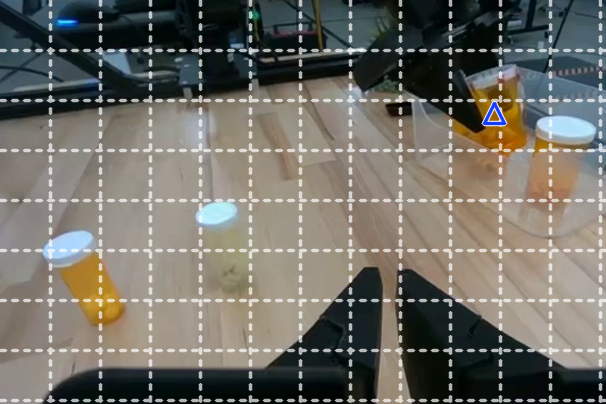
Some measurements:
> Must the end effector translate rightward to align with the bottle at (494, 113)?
yes
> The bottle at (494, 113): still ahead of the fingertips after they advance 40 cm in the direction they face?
no
